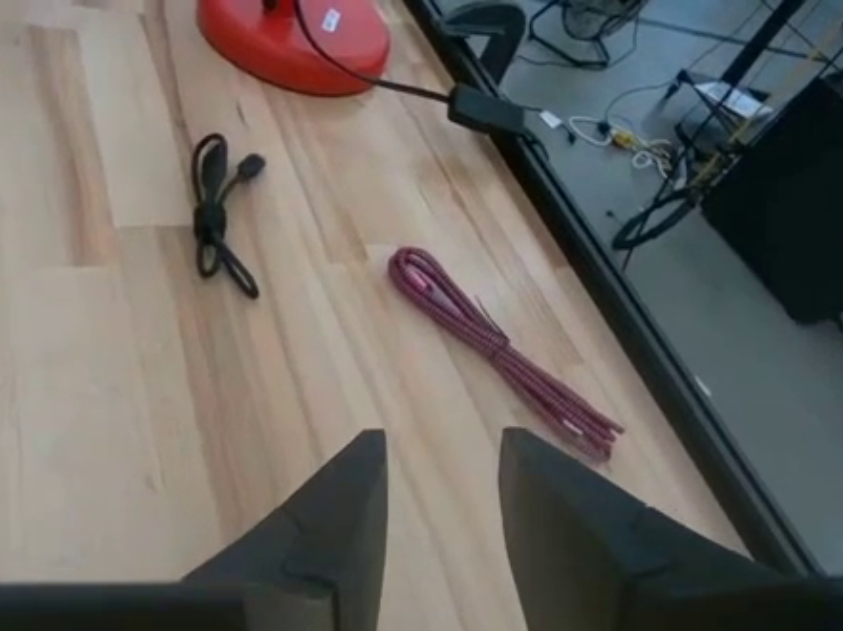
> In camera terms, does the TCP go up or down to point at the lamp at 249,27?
Up.
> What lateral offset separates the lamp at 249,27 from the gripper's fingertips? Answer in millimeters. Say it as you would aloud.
One hundred ten millimetres left.
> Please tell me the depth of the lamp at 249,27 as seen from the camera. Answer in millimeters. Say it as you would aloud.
Four hundred thirty-one millimetres.
